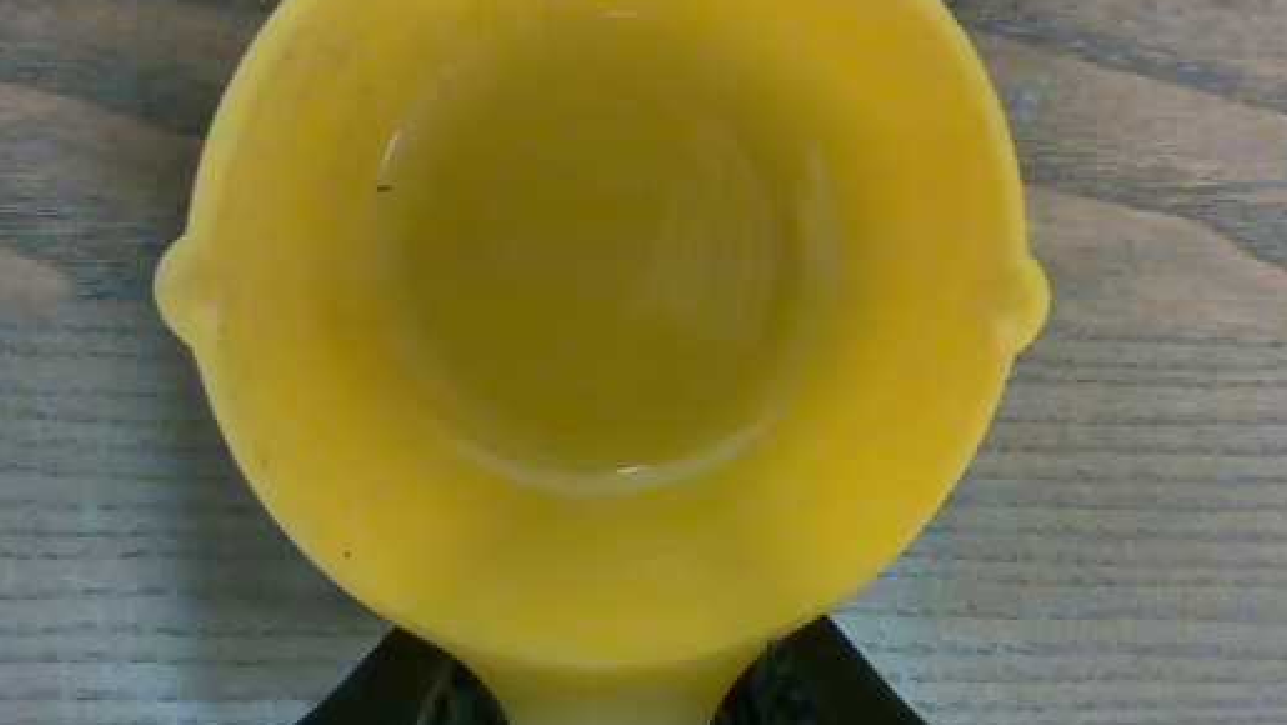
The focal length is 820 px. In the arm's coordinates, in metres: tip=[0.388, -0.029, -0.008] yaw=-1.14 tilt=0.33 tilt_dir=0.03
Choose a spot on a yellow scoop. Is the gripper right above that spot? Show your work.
Yellow scoop: pixel (603, 283)
Going straight down, the gripper lands at: (613, 598)
Gap right in the picture ≈ -0.002 m
Gap up in the picture ≈ 0.037 m
Picture right, in the arm's axes = (cos(yaw), sin(yaw)) = (cos(-1.14), sin(-1.14)) = (0.418, -0.909)
Picture up, in the arm's axes = (-sin(yaw), cos(yaw)) = (0.909, 0.418)
Move = gap right × picture right + gap up × picture up = -0.002 × (0.418, -0.909) + 0.037 × (0.909, 0.418) = (0.033, 0.017) m
New position = tip + move = (0.388, -0.029) + (0.033, 0.017) = (0.421, -0.012) m
Length of the move = √(0.033² + 0.017²) = 0.037 m
Lined up (within 0.02 m)? 0.037 ≥ 0.02, so no
